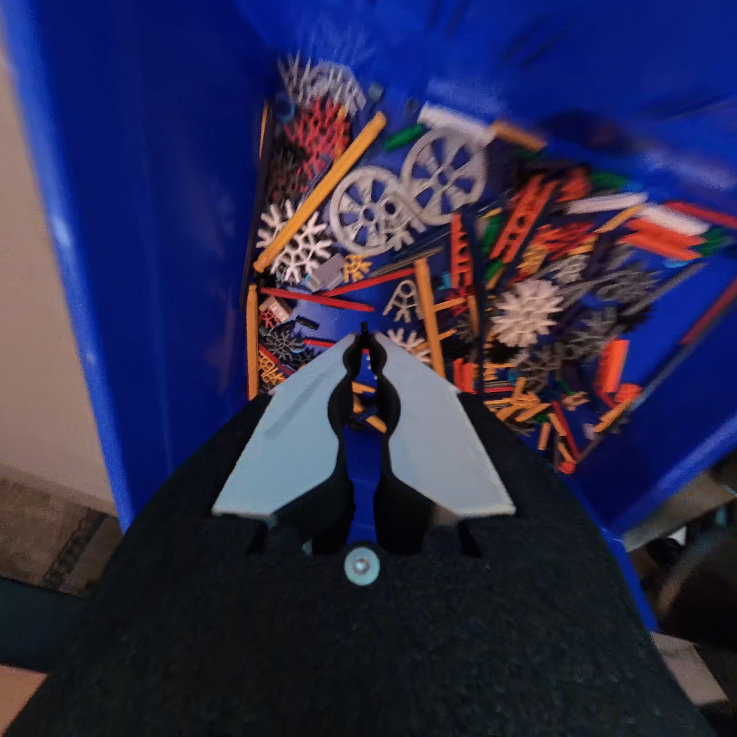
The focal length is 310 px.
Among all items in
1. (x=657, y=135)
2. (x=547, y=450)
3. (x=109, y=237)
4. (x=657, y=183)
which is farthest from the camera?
(x=547, y=450)

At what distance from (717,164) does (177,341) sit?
0.690 ft

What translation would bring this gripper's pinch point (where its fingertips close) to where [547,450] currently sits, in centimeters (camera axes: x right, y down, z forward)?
(13.8, 7.9, 8.7)

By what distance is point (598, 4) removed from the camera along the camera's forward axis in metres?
0.07

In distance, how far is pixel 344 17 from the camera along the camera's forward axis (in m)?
0.09

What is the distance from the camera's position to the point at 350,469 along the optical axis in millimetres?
198

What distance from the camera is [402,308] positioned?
0.18m

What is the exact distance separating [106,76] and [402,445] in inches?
4.14

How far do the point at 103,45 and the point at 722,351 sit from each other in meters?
0.28

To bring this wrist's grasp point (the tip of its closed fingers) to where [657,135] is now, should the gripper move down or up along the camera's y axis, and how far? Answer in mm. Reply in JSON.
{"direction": "up", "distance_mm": 64}

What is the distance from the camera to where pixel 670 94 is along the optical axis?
0.09 meters

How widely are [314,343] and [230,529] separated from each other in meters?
0.14

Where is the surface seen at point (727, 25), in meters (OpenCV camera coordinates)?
(0.073, -0.070, 0.063)

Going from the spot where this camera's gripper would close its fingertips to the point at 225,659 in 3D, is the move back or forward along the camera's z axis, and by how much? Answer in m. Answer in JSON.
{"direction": "back", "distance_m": 0.110}

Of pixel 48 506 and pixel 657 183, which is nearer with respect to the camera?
pixel 657 183

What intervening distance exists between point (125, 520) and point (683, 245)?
292mm

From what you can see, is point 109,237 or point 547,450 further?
point 547,450

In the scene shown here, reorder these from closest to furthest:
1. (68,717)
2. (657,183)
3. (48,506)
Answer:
(68,717) → (657,183) → (48,506)

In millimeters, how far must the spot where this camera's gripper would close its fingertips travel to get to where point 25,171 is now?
188

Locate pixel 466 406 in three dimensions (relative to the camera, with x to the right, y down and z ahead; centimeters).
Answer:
(2.9, 1.1, 9.1)

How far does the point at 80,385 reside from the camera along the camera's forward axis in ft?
0.72

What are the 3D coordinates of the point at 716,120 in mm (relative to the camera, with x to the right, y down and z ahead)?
(100, -71, 89)

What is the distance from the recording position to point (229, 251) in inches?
5.69

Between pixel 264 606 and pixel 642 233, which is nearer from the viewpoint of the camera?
pixel 264 606

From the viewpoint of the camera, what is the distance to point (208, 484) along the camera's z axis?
0.07 m

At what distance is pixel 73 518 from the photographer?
151.0cm

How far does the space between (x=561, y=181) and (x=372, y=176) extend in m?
0.09
